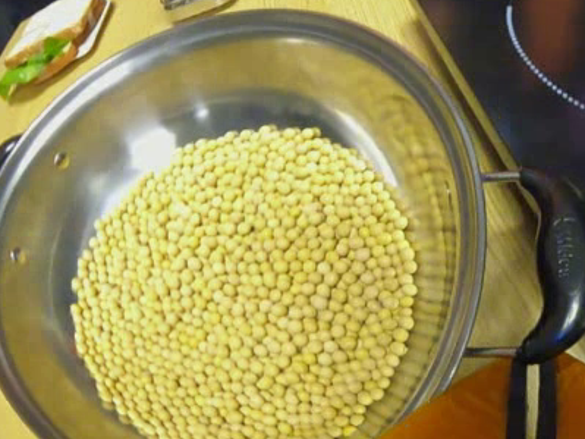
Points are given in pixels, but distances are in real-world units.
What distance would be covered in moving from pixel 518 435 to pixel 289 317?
0.472ft

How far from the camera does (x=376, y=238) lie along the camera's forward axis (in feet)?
0.718

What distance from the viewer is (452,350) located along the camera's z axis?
126mm

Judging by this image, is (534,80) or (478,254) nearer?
(478,254)

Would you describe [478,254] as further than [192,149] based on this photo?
No

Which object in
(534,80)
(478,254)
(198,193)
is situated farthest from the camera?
(198,193)

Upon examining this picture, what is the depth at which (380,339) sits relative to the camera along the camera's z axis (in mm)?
199

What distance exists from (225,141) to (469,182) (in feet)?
0.551

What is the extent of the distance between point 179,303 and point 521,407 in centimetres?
18.9

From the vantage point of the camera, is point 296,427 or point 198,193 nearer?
point 296,427

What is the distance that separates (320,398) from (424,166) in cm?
12.7

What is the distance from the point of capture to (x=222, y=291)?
0.791 feet

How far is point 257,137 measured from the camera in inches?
10.57

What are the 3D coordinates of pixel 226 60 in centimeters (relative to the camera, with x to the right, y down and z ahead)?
(-4.4, -9.6, 25.3)

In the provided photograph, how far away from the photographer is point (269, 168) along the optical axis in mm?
258

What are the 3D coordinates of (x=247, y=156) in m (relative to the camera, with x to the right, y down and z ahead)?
(-0.027, -0.039, 0.267)

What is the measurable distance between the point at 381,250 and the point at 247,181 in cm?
9.0

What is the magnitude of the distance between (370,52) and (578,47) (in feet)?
0.353

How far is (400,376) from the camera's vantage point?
0.612 feet

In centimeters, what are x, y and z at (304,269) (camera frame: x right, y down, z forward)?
(0.5, 2.7, 22.8)

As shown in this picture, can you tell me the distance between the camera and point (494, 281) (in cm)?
19.4

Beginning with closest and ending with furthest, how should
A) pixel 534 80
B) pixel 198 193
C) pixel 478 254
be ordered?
1. pixel 478 254
2. pixel 534 80
3. pixel 198 193

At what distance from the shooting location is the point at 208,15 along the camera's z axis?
407mm
